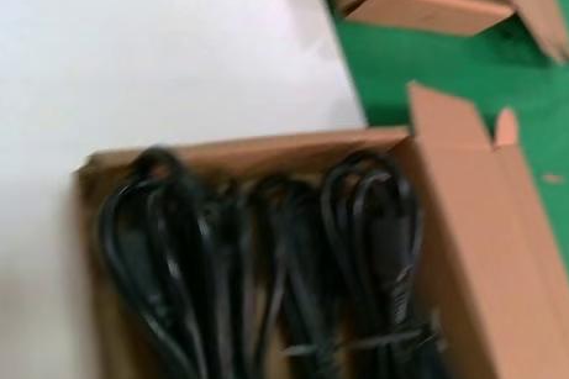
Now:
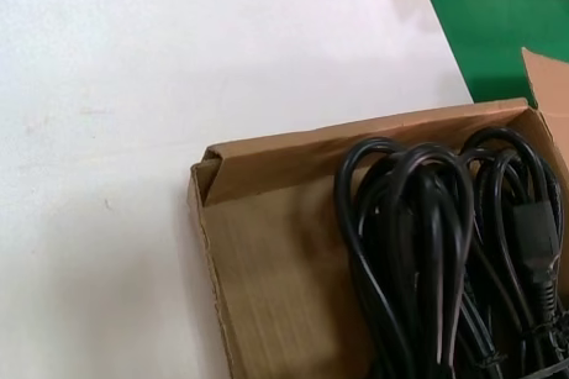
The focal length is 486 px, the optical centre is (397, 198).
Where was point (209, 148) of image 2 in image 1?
[90, 156]
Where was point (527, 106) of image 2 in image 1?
[408, 135]
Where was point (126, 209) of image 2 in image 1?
[1, 207]
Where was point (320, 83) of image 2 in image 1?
[216, 99]
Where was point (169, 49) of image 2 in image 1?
[62, 56]
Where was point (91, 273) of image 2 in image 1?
out of view
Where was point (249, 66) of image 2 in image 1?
[145, 78]
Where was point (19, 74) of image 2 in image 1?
out of view
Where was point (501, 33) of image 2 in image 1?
[400, 66]
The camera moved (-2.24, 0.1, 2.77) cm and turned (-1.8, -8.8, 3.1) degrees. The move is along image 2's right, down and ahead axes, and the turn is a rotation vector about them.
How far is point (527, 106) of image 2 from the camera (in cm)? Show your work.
In image 1: (408, 135)
Lens distortion: small
Corrected for the turn = (408, 135) rotated by (1.8, 8.8, -3.1) degrees = (480, 116)
Disparity in x = 480 − 527 = -47 px
Pixels from centre = 480 − 397 = 83 px
Depth = (focal length × move right − pixels from centre × move ahead) / disparity = (486 × (-2.24) − 83 × 2.77) / (-47) = (-1088.64 − 229.91) / (-47) = -1318.55 / (-47) = 28.1 cm
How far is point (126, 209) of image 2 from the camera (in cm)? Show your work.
In image 1: (1, 207)
Lens distortion: too large to triangulate
Estimated depth ≈ 19.5 cm
